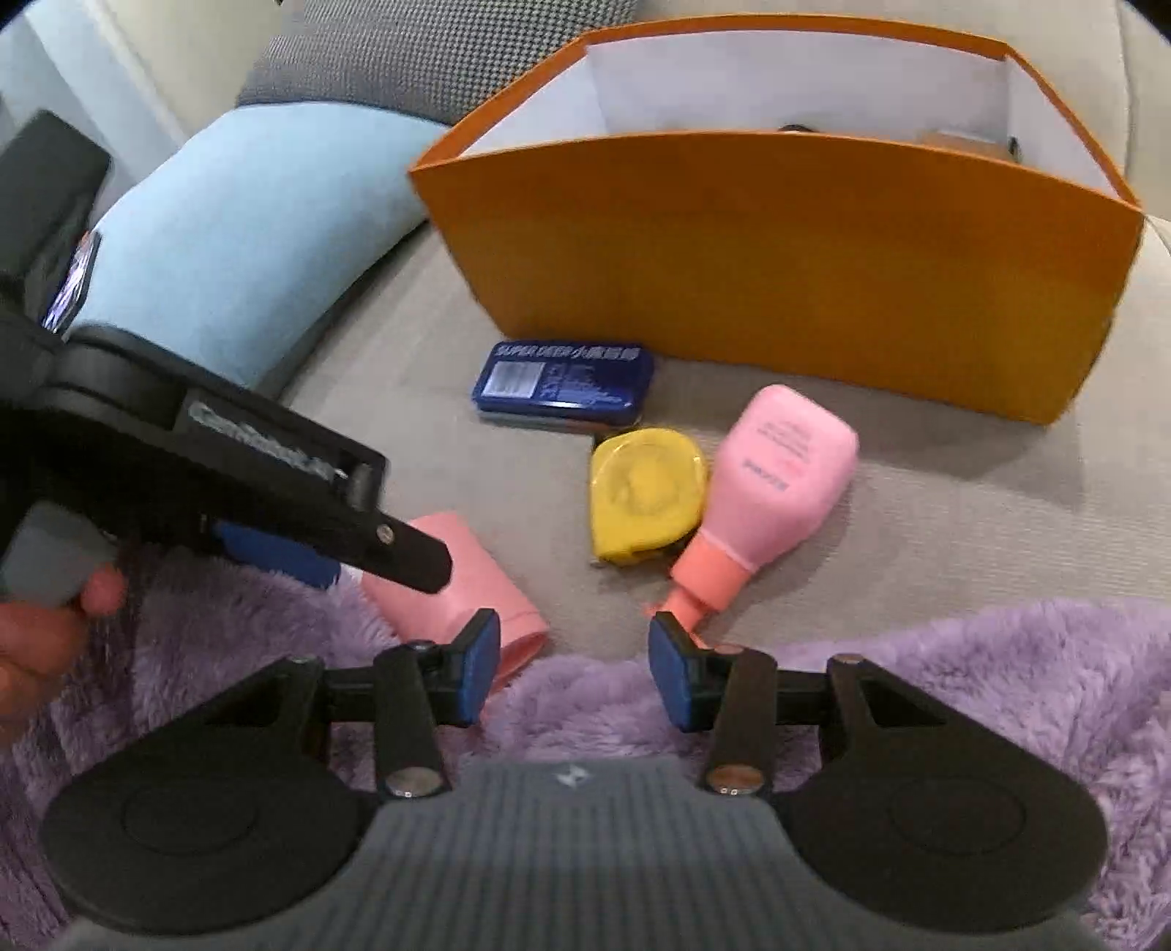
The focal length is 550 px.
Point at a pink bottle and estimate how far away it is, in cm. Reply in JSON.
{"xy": [787, 460], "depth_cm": 19.2}
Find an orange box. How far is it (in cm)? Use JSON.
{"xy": [628, 193], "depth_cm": 18.8}
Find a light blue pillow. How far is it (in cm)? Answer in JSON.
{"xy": [225, 259], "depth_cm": 32.2}
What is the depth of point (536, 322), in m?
0.29
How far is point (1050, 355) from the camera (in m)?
0.16
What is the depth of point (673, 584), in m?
0.23
